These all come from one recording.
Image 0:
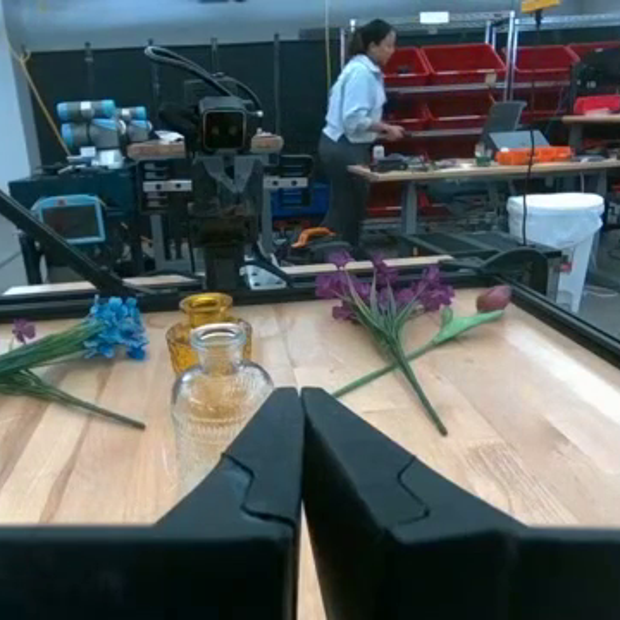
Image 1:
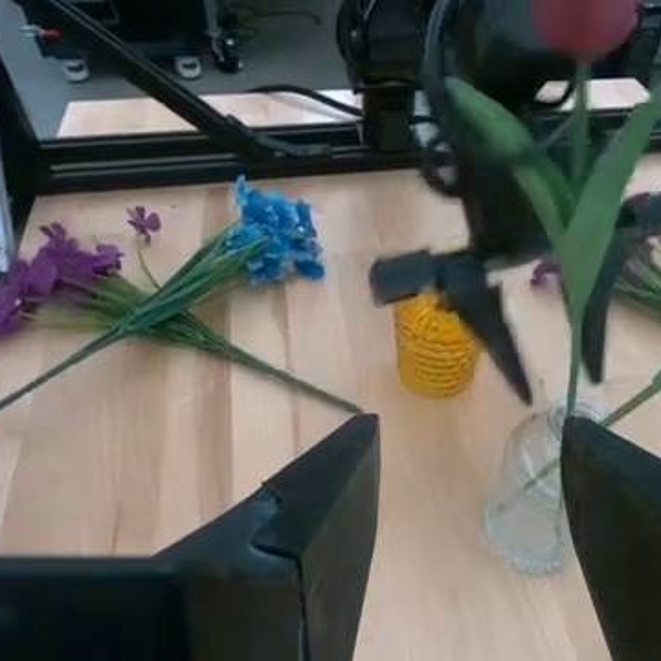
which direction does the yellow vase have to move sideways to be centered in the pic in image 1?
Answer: left
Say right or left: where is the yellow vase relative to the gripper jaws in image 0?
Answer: left
